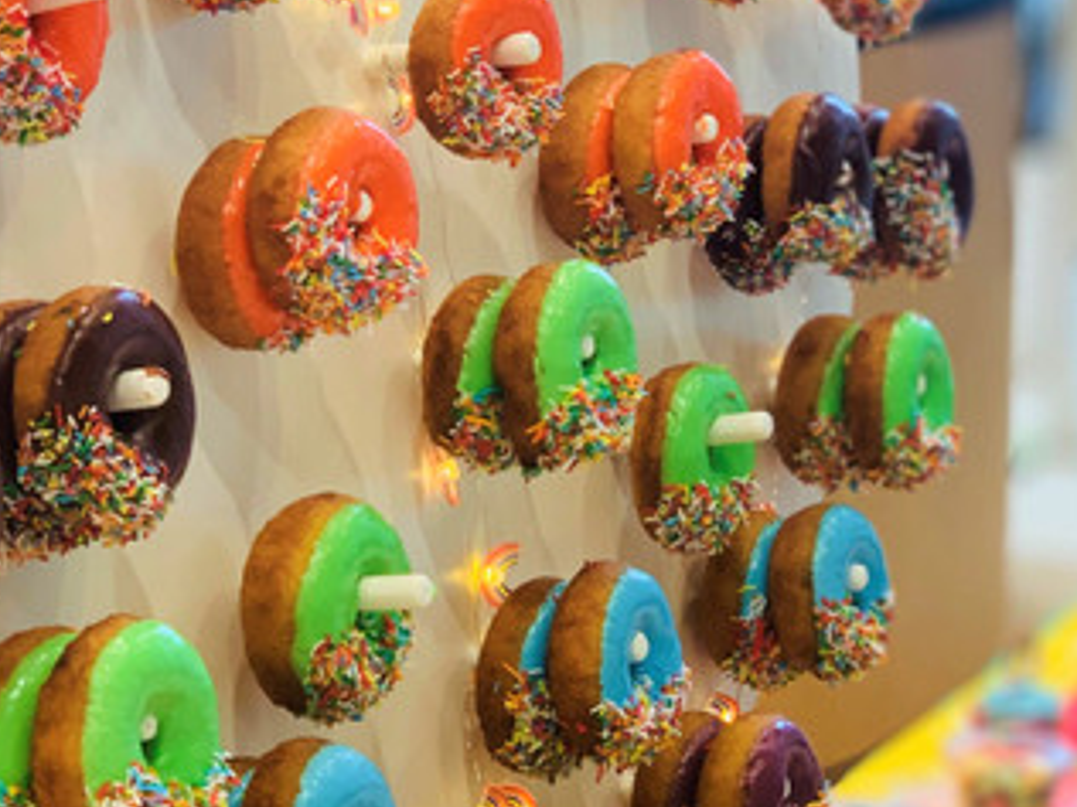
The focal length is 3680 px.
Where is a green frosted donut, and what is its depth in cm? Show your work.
Location: (690, 461)
Opposite edges: (686, 362), (696, 549)
Span in pixels = √((696 - 686)² + (549 - 362)²) = 187 px
Actual span ≈ 7.6 cm
Distance from the camera = focal length × actual span / span in pixels = 3680 × 7.6 / 187 = 149.6 cm
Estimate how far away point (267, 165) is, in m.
1.314
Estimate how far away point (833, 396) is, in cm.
159.4
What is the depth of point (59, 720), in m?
1.229
